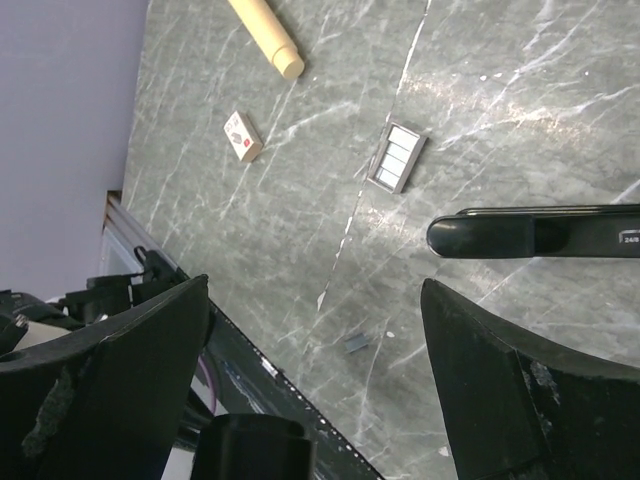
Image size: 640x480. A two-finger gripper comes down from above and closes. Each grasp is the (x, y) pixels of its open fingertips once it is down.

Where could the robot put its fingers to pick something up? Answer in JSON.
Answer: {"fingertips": [[231, 148], [258, 113]]}

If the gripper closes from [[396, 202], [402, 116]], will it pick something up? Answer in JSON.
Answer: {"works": true}

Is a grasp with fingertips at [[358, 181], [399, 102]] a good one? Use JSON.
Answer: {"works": false, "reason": "slips"}

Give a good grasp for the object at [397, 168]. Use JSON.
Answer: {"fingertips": [[382, 203], [415, 112]]}

